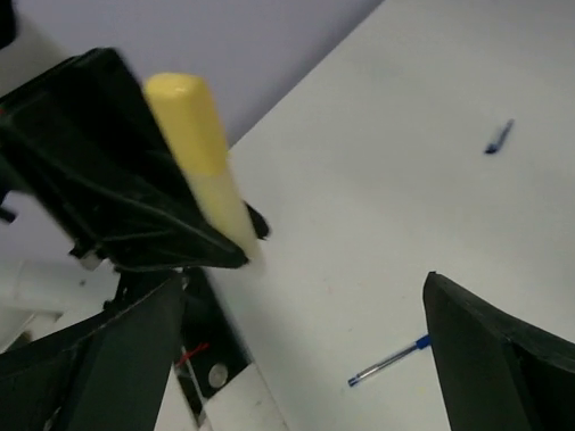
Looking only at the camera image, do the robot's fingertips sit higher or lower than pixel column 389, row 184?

lower

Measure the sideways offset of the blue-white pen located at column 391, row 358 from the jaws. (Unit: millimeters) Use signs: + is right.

80

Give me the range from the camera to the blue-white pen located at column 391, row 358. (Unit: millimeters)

463

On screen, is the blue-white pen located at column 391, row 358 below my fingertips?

yes

